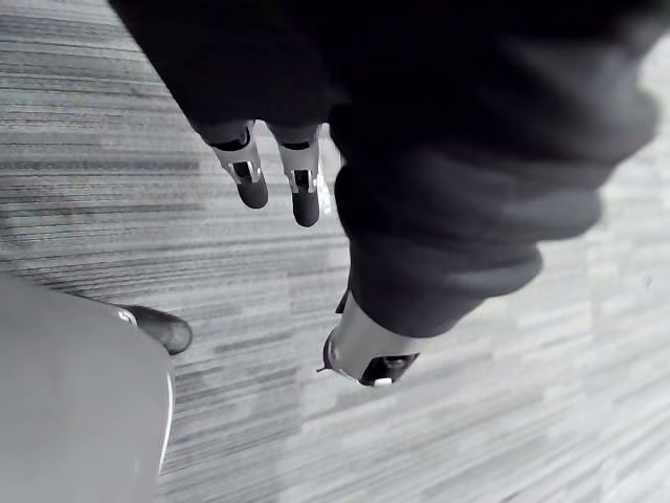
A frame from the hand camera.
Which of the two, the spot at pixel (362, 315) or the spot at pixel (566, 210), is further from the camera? I think the spot at pixel (362, 315).
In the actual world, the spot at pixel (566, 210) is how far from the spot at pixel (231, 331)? roughly 58.8 cm
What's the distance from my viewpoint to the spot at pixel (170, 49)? Looks like 7.6 cm.
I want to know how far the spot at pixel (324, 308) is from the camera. Around 65.3 cm.
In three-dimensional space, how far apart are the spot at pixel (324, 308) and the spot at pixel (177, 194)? I'd say 34.4 cm.
